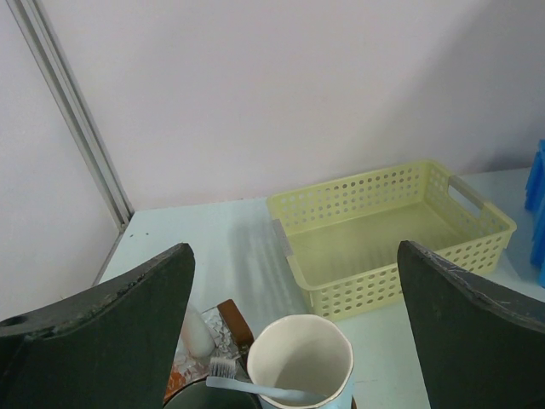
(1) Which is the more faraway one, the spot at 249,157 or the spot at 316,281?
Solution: That would be the spot at 249,157.
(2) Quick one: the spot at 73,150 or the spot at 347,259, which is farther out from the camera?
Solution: That's the spot at 73,150.
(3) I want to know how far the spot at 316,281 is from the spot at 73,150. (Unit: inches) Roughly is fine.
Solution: My estimate is 19 inches.
